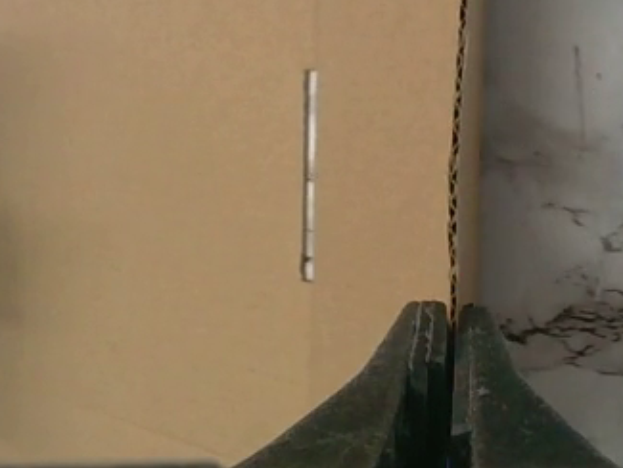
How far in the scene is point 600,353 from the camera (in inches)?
7.13

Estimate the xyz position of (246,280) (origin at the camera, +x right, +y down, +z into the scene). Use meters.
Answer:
(-0.018, 0.014, 0.261)

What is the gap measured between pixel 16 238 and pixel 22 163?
0.098 ft

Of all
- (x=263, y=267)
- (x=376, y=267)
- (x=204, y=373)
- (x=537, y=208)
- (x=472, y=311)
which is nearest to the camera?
(x=472, y=311)

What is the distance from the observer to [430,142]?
0.681 feet

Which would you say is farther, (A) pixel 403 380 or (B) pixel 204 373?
(B) pixel 204 373

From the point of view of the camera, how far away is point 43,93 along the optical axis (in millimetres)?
332

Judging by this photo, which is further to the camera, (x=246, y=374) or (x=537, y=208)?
(x=246, y=374)

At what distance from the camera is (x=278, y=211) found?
0.249 m

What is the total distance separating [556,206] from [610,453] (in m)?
0.058

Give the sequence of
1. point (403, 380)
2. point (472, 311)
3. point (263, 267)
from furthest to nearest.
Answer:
point (263, 267) > point (472, 311) > point (403, 380)

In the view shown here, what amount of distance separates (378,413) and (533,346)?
0.362 ft

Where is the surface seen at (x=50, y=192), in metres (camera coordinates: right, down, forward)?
(-0.094, -0.016, 0.334)

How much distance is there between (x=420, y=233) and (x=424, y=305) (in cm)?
7.4

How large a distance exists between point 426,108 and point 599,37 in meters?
0.048

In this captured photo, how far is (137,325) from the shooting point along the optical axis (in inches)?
11.88

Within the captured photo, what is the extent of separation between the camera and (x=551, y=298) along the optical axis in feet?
0.621

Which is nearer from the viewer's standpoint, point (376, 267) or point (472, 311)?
point (472, 311)

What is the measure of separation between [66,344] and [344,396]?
25.2 centimetres

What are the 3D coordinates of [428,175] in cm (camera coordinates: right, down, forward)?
(3.0, -1.5, 20.9)

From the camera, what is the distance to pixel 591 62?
7.00 inches

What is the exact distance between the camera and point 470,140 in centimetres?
19.5

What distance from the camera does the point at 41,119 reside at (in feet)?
1.095
